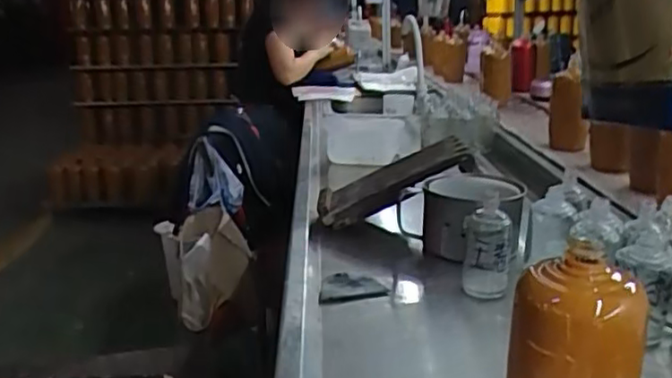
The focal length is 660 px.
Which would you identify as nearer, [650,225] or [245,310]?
[650,225]

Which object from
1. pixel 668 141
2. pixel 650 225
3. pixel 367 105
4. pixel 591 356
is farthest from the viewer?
pixel 367 105

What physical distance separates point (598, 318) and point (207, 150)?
982 mm

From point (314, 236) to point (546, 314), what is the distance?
580 millimetres

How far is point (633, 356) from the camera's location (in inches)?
16.55

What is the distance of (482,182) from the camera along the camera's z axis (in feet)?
3.108

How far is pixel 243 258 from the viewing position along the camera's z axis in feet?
4.354

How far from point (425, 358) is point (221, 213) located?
29.32 inches

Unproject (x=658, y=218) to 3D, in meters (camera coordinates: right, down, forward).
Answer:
(0.383, 0.035, 0.784)

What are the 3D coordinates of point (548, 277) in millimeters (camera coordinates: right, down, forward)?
(141, 59, 436)

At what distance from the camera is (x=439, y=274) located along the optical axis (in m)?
0.849

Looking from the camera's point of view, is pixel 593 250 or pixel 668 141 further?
pixel 668 141

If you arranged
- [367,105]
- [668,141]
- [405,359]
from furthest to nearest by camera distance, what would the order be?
[367,105] → [668,141] → [405,359]

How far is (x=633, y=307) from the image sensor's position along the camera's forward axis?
0.421 m

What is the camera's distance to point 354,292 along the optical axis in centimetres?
78.2

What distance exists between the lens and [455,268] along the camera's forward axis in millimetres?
866

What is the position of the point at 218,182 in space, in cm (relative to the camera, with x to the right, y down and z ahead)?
(-23.6, -1.3, 131.6)

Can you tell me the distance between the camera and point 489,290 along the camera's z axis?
2.538ft

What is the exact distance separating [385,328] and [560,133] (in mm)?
851

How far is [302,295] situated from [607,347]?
1.303 feet

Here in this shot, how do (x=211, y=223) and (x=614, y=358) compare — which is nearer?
(x=614, y=358)

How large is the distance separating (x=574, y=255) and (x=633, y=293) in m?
0.044

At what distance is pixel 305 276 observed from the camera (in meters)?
0.806
